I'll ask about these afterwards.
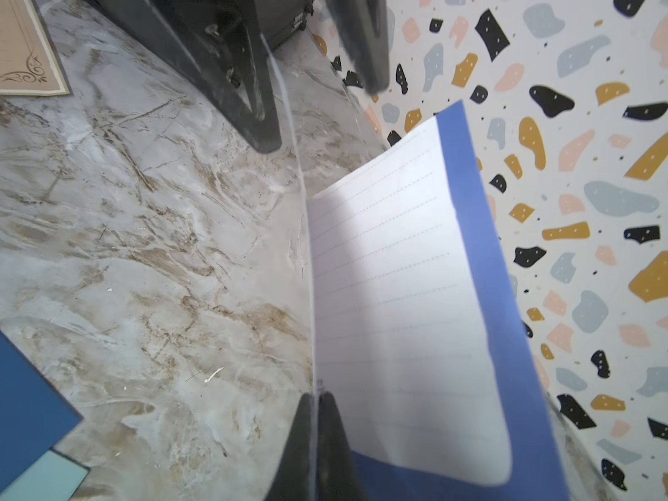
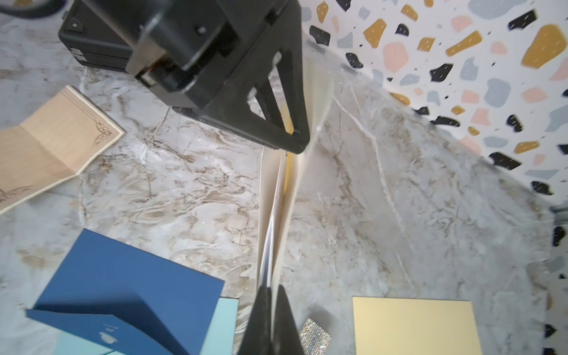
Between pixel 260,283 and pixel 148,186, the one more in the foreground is pixel 260,283.
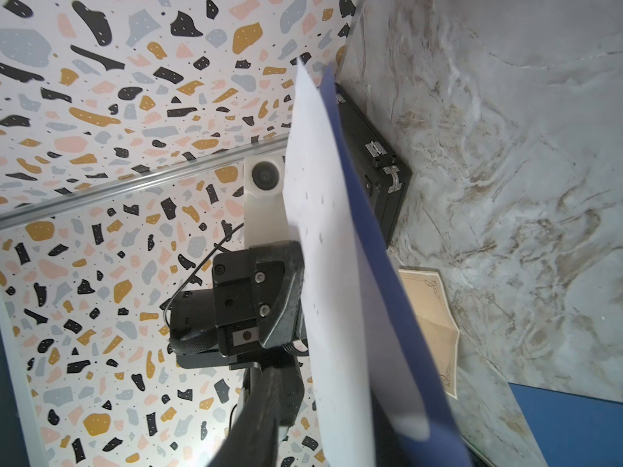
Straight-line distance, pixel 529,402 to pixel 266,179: 38cm.
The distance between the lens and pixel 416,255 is 46cm.
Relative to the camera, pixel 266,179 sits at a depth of 20cm.
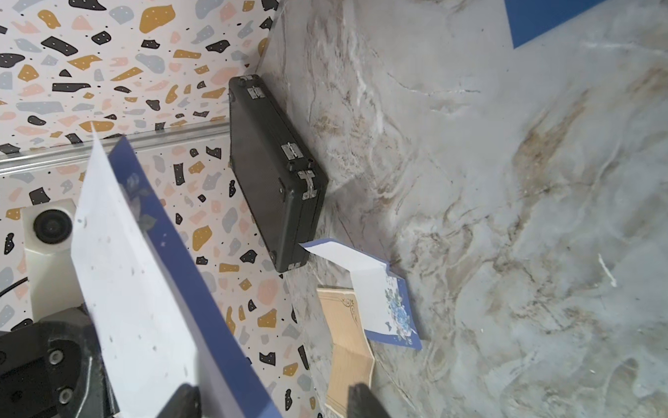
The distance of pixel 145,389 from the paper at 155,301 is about 4cm.
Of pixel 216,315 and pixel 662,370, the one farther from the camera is pixel 662,370.
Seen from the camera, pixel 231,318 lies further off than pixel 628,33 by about 59cm.
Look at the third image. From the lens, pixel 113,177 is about 69cm away.
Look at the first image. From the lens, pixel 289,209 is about 35cm away.
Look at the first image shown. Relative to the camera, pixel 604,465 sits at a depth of 46cm.
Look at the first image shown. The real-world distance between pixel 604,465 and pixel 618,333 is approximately 23cm.
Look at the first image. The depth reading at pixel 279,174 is 37cm.
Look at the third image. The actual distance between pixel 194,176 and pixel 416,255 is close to 64cm.
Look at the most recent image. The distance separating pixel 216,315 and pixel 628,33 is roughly 23cm.
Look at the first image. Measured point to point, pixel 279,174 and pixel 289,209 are 5cm apart.
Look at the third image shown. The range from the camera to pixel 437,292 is 42cm.
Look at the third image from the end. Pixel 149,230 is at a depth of 31cm.
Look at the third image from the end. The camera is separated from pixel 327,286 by 34cm.
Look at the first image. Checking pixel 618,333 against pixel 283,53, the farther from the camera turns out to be pixel 283,53.
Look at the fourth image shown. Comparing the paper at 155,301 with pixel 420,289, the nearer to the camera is the paper at 155,301.
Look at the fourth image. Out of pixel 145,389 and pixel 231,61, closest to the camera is pixel 145,389.
